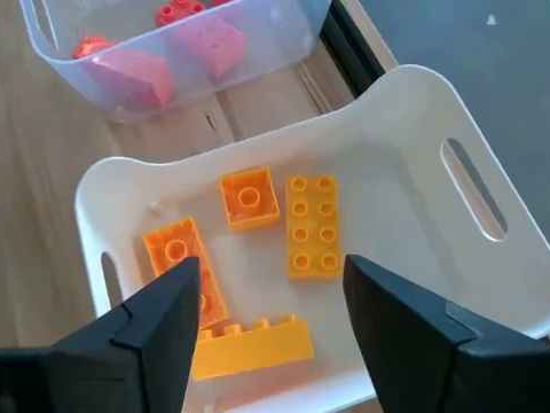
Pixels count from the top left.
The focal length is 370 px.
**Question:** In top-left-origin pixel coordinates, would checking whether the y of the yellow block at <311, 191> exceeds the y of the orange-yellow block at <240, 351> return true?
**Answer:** No.

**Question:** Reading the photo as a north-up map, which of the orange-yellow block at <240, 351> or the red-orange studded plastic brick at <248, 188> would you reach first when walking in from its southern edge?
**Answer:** The orange-yellow block.

